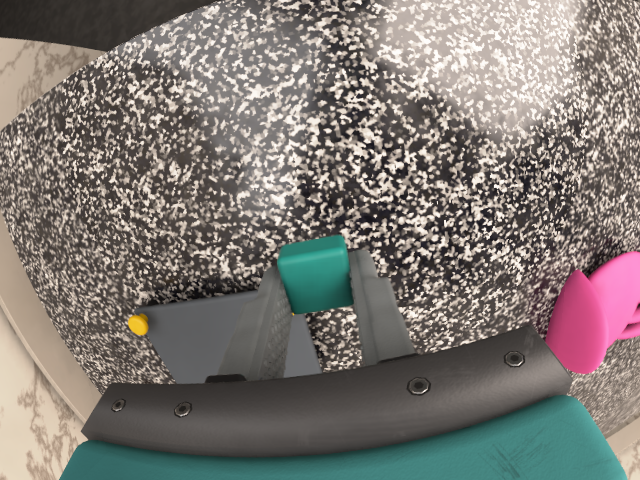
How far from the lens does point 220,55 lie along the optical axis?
0.264m

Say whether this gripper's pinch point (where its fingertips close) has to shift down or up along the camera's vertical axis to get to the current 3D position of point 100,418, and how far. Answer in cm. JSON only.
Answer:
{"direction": "down", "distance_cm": 2.7}

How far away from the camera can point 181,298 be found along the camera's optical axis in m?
0.373

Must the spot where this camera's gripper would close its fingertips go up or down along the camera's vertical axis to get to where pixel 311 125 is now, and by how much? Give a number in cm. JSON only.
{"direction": "up", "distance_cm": 12.9}

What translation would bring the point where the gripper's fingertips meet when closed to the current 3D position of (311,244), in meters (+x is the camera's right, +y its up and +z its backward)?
(-0.004, 0.016, 0.015)

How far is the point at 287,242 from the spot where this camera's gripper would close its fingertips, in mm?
193

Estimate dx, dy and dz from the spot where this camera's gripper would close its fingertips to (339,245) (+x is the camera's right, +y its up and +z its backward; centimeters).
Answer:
(0.8, 1.5, 2.2)

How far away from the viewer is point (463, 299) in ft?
1.208

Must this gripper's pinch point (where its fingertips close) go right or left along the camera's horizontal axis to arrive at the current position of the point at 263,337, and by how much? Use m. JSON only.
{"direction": "left", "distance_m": 0.019}

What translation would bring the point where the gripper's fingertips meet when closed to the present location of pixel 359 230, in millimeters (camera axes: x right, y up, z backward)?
(42, 28, -183)

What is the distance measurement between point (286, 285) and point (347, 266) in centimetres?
2.7

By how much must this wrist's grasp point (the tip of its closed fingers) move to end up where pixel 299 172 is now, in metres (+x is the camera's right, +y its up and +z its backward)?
(-0.021, 0.086, -0.159)

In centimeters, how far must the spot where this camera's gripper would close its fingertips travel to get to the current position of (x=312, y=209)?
18.1

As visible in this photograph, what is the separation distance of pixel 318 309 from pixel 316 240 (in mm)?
31

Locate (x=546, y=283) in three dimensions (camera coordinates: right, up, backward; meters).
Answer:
(0.320, -0.061, -0.360)

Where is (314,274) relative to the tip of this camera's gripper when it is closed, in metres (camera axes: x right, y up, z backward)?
(-0.002, 0.003, 0.021)

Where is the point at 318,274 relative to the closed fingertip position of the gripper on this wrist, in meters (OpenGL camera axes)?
(-0.001, 0.003, 0.021)

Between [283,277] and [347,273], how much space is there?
27mm

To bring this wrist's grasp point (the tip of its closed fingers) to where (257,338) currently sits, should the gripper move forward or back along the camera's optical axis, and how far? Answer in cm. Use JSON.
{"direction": "back", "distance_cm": 5.2}

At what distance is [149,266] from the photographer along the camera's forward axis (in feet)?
1.167
